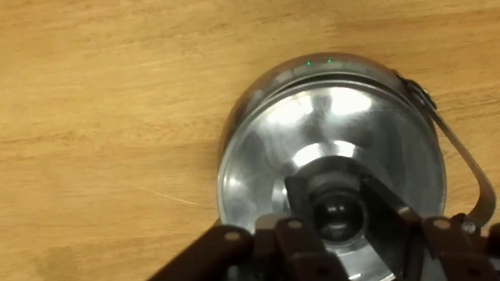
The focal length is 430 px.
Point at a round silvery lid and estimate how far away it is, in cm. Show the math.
Position in the image: (334, 115)
Edge pixels: (222, 158), (436, 139)
Apparent span = √((436 - 222)² + (158 - 139)²) = 215 px
Physical span ≈ 8.7 cm
Distance from the camera = focal length · physical span / apparent span = 430 · 8.7 / 215 = 17.4 cm
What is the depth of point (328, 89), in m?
0.166
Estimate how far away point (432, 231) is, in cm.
12.3
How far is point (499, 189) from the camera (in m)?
0.274
